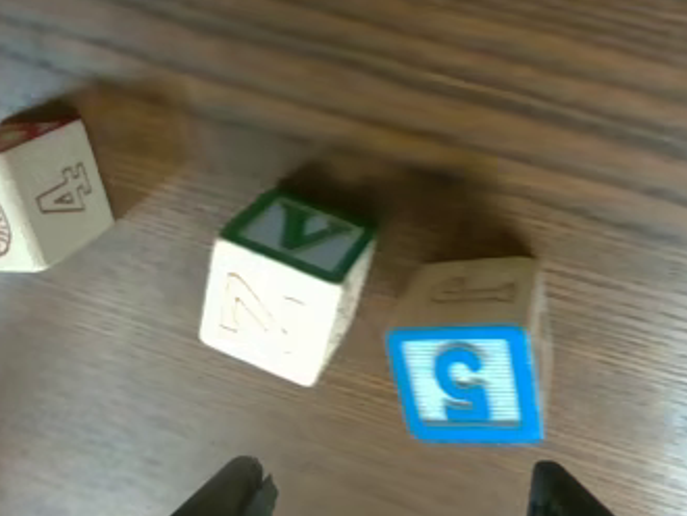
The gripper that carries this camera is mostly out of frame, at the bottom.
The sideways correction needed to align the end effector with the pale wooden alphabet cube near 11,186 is 8.8cm left.
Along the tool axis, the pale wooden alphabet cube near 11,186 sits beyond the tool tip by 7.4cm.
